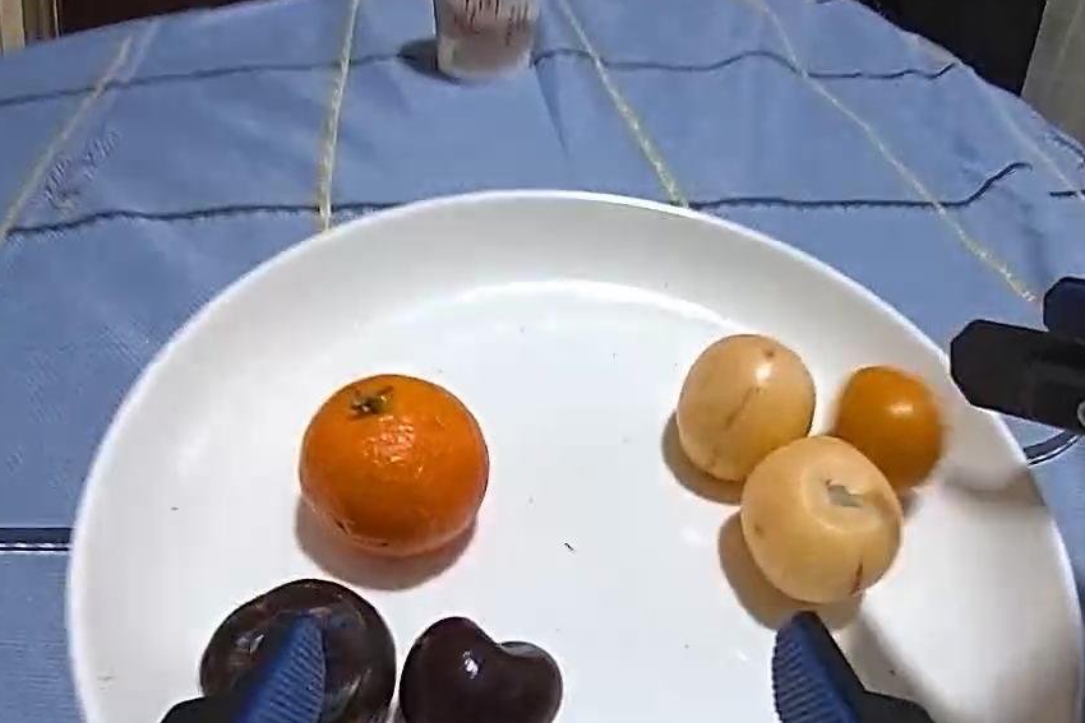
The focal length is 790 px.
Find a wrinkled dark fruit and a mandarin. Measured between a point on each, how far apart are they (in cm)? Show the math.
Wrinkled dark fruit: at (354, 652), depth ≈ 15.4 cm
Mandarin: at (395, 464), depth ≈ 17.3 cm
Difference across the image ≈ 3.8 cm
Depth difference = 17.3 - 15.4 = 1.9 cm
Distance = sqrt(difference across the image^2 + depth difference^2) = sqrt(3.8^2 + 1.9^2) = 4.2 cm
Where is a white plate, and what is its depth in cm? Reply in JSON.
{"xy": [558, 250], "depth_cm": 26.1}
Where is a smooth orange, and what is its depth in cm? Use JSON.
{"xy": [890, 423], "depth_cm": 20.3}
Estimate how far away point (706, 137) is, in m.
0.391
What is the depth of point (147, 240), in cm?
28.8
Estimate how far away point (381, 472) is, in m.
0.172
